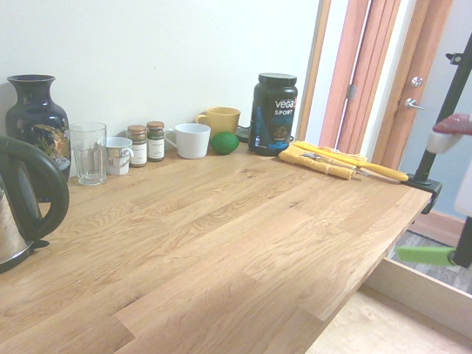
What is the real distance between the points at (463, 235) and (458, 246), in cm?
1.8
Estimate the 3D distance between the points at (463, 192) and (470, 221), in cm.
9.3
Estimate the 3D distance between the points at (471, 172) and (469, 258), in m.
0.15
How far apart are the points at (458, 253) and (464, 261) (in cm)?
1.2
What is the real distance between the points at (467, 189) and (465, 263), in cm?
14.9
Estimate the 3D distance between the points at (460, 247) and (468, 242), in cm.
1.2
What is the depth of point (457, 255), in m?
0.43
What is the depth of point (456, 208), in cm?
35.0
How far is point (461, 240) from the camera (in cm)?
41.9
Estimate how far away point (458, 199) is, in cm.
34.4
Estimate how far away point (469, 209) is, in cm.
33.9
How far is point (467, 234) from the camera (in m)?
0.41
